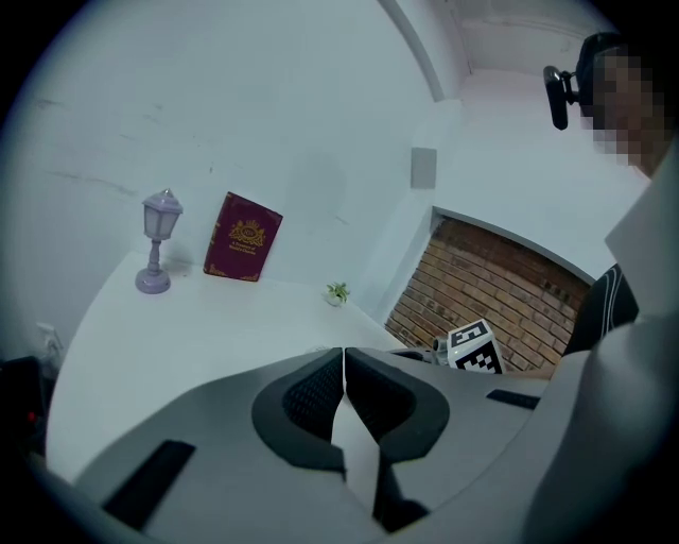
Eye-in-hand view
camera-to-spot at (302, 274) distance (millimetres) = 625
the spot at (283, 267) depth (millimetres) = 556
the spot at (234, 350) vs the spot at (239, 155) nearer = spot at (234, 350)
